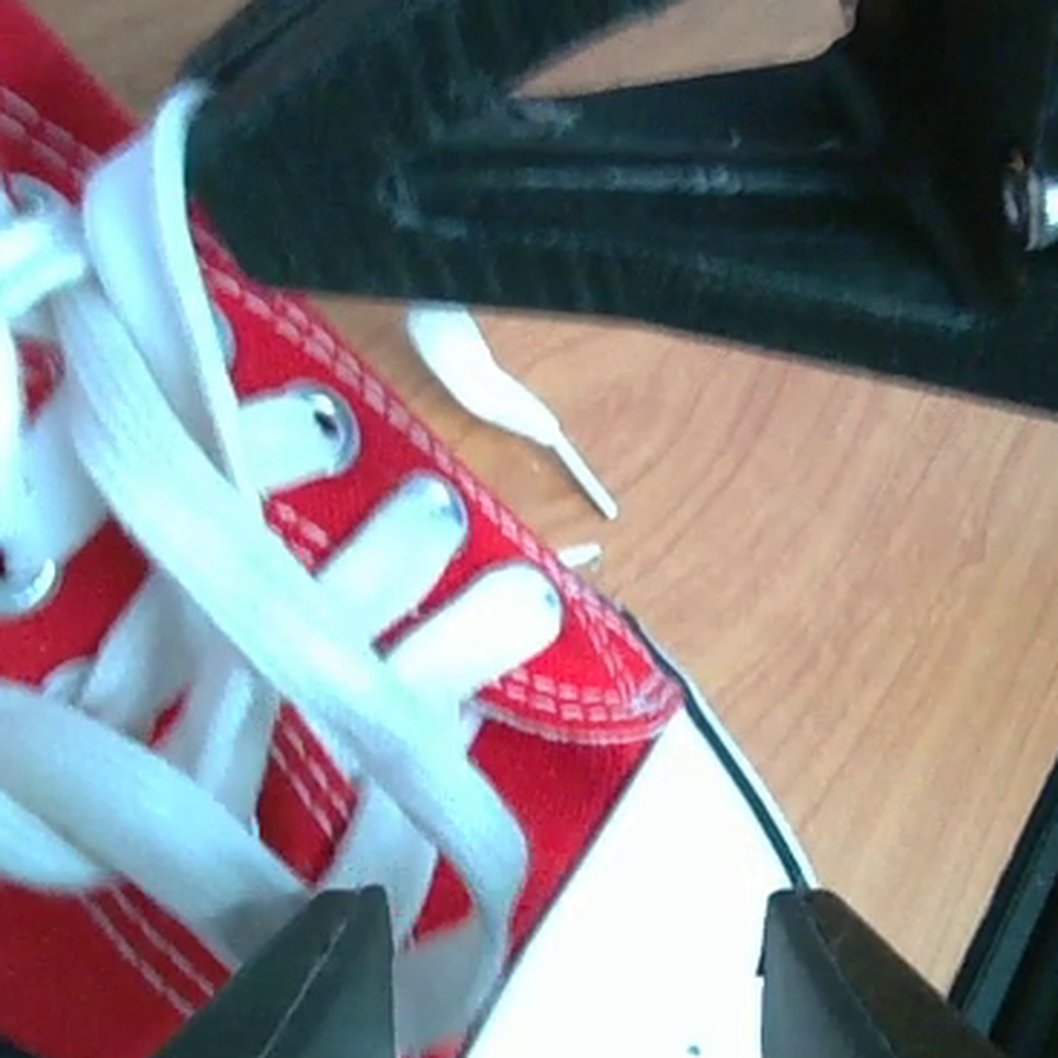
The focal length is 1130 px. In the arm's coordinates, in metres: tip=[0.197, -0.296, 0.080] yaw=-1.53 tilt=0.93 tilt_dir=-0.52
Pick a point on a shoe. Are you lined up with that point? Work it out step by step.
Shoe: pixel (99, 632)
Where the gripper would land if it went straight down: (475, 954)
Gap right in the picture ≈ -0.038 m
Gap up in the picture ≈ 0.027 m
Picture right, in the arm's axes = (cos(yaw), sin(yaw)) = (cos(-1.53), sin(-1.53)) = (0.041, -0.999)
Picture up, in the arm's axes = (-sin(yaw), cos(yaw)) = (0.999, 0.041)
Move = gap right * picture right + gap up * picture up = -0.038 * (0.041, -0.999) + 0.027 * (0.999, 0.041) = (0.025, 0.039) m
Target = tip + move = (0.197, -0.296) + (0.025, 0.039) = (0.222, -0.257) m
Distance to move = sqrt(0.025^2 + 0.039^2) = 0.046 m
Lined up (within 0.02 m)? 0.046 >= 0.02, so no
